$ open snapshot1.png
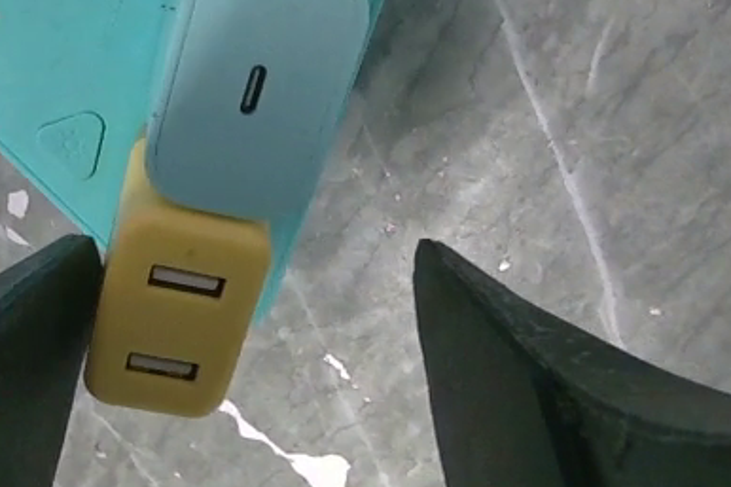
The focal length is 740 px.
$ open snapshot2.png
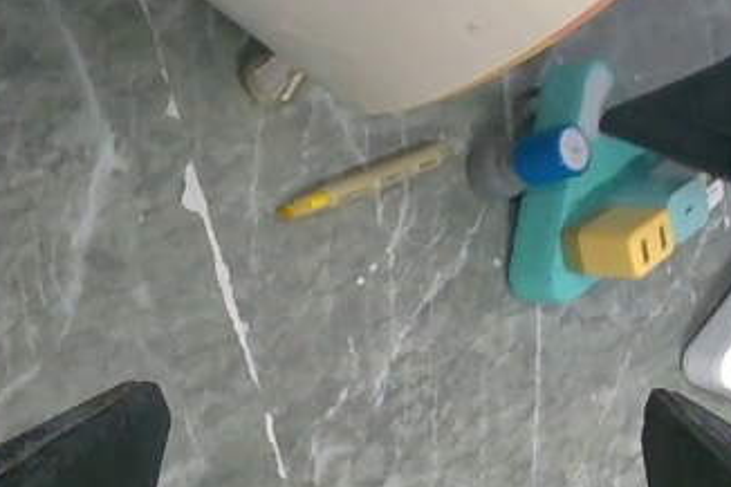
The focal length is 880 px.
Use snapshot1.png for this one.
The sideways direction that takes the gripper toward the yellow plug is left.
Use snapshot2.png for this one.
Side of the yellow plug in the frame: right.
